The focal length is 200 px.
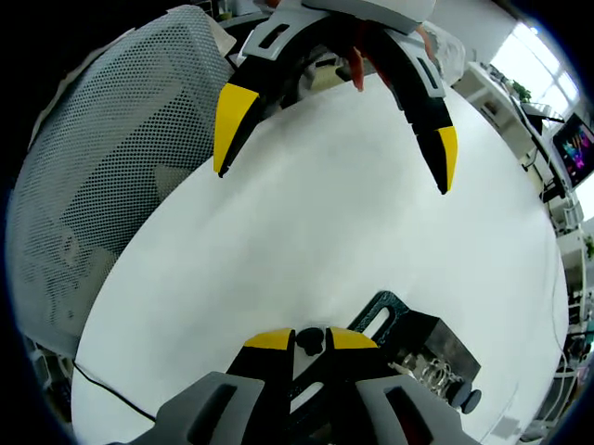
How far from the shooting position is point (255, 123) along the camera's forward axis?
94mm

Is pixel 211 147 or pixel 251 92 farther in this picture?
pixel 211 147

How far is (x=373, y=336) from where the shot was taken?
0.125 metres

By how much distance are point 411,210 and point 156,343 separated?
25.0 cm

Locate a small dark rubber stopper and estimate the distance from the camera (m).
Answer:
[308,338], 0.116 m

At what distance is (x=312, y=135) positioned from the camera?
0.563 ft

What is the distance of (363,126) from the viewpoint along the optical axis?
183 mm

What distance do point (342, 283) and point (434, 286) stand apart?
86 mm

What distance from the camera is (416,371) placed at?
81mm

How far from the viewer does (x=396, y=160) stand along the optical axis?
17.3 cm

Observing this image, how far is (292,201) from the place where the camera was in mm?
150

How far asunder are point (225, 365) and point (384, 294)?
128 millimetres

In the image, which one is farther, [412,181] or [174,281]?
[412,181]

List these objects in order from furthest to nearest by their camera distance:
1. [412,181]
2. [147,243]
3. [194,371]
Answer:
[412,181] → [147,243] → [194,371]

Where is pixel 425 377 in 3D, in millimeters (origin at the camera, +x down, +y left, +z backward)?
(83, -69, -76)

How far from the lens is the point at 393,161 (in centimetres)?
17.2

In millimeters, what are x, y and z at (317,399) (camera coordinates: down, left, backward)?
(118, -8, -106)

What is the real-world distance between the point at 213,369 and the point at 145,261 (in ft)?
0.342
